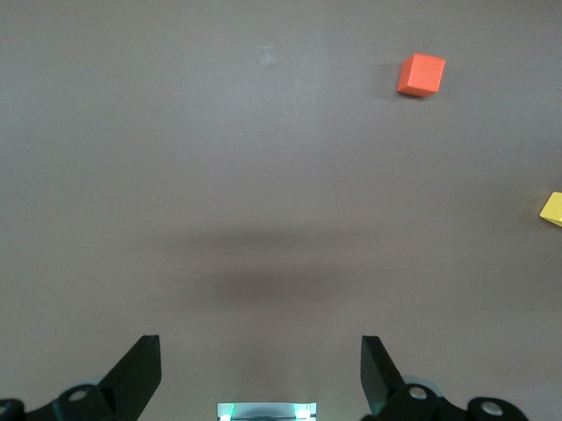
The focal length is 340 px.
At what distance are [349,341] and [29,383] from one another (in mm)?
612

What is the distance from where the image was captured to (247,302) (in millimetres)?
619

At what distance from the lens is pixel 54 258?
595 mm

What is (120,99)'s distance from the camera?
1.794 ft

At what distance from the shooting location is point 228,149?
0.566 metres

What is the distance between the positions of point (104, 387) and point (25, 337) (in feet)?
2.220

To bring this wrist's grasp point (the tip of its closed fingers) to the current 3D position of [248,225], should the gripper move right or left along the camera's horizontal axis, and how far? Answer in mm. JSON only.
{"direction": "left", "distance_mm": 51}

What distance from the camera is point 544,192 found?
1.946ft

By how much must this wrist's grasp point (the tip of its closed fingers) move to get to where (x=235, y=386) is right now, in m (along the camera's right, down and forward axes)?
(-0.082, 0.269, 0.487)

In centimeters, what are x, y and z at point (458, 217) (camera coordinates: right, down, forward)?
(30.9, 0.5, 59.8)

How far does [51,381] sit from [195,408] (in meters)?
0.276

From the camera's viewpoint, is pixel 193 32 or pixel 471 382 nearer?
pixel 193 32

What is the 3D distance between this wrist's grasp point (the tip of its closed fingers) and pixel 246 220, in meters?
0.432

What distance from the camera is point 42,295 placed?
607 millimetres

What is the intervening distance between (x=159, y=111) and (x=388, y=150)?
38.5cm

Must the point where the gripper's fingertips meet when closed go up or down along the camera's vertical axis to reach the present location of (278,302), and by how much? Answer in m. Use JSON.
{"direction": "down", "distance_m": 0.098}

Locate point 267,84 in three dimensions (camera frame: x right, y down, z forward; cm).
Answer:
(-2.6, -21.0, 54.8)

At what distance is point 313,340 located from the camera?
0.637 m

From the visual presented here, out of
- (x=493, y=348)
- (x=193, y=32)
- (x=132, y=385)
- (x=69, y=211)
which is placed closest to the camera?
(x=132, y=385)

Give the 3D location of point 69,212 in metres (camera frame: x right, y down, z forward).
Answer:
(-0.367, -0.003, 0.580)

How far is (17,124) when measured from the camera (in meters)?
0.550

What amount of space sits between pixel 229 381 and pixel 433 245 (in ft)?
1.503

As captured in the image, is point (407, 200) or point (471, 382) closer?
point (407, 200)

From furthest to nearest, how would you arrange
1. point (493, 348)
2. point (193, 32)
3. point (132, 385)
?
point (493, 348) → point (193, 32) → point (132, 385)

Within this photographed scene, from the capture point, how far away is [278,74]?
1.791 ft

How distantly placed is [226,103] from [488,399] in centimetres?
53.3

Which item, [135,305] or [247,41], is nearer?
[247,41]
